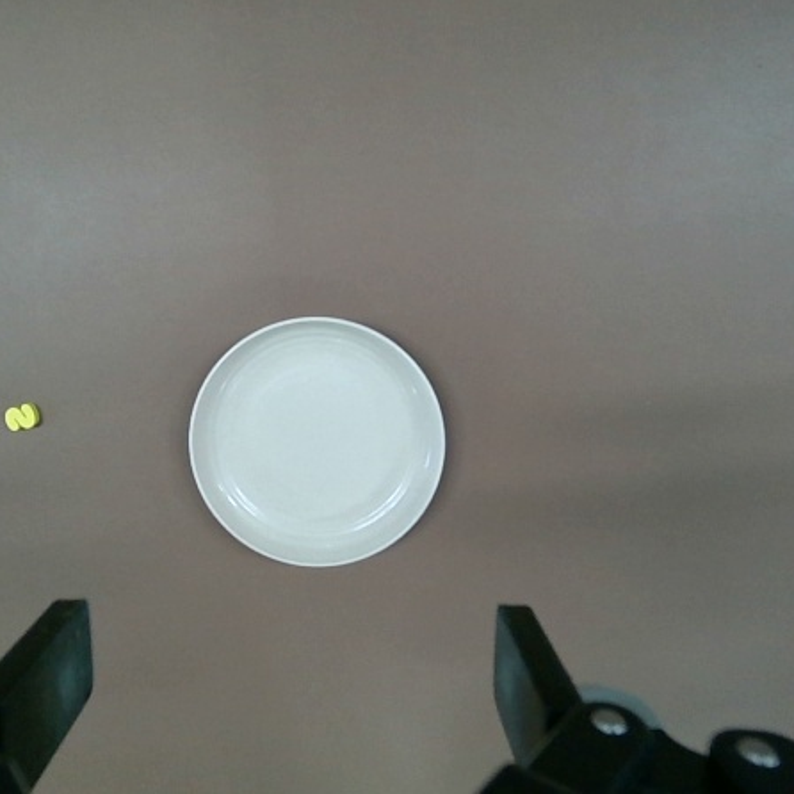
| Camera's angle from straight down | 10° |
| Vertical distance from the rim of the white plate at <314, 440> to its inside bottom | 1.8 cm |
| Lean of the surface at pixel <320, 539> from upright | 70° |
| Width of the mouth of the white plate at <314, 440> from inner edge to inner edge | 18.6 cm |
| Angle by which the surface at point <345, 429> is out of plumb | 90° |
